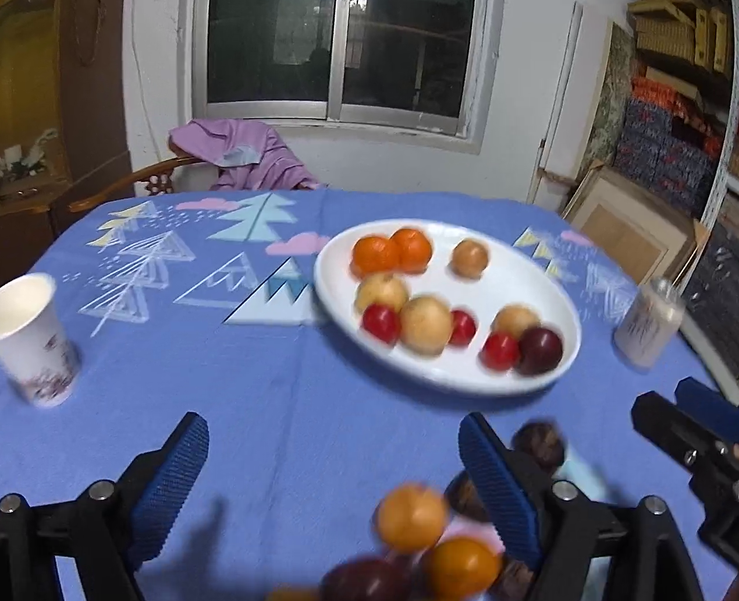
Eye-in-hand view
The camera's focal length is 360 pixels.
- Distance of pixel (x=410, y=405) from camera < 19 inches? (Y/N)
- Y.
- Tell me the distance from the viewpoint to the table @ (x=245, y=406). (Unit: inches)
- 8.9 inches or so.
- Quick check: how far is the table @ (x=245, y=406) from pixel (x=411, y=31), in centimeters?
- I get 146.7 centimeters.
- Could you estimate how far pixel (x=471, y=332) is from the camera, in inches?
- Estimated at 11.1 inches.
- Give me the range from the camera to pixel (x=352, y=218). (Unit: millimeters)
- The depth is 469 millimeters.
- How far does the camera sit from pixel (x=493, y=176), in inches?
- That's 54.8 inches.
